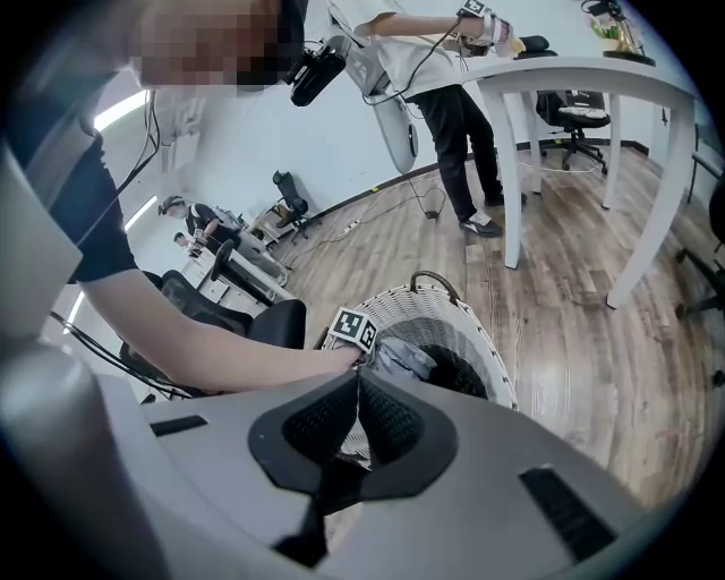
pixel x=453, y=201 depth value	81.1 cm
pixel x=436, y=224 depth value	113.2 cm
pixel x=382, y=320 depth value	51.7 cm
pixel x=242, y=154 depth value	219.1 cm
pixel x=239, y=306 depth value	234.2 cm
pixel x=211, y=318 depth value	67.5 cm
